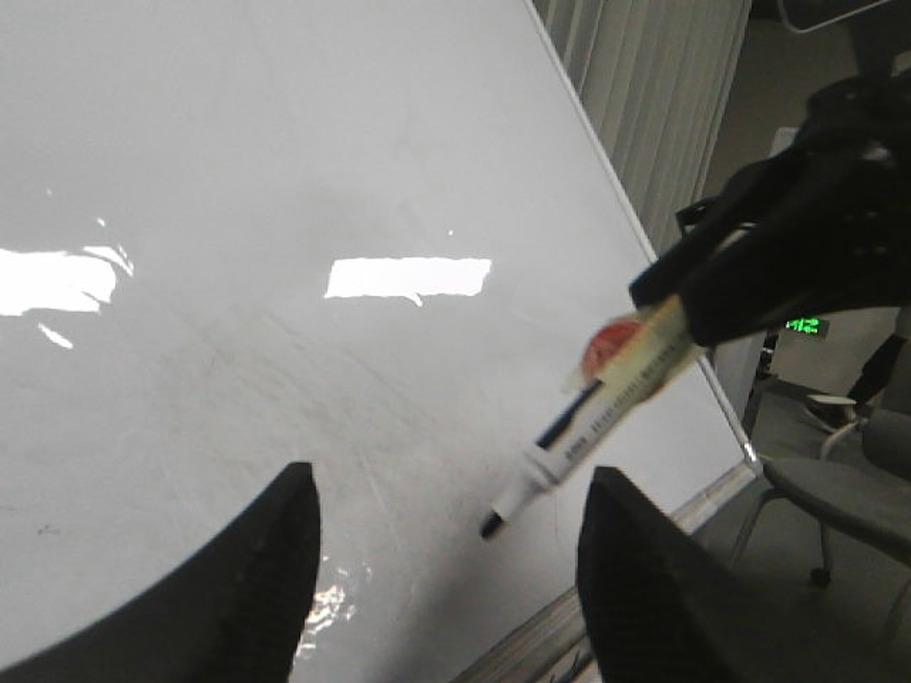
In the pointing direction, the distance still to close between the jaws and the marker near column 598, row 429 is 9 cm.
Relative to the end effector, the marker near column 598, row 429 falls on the right.
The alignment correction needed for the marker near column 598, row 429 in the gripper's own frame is 4 cm right and 3 cm down.
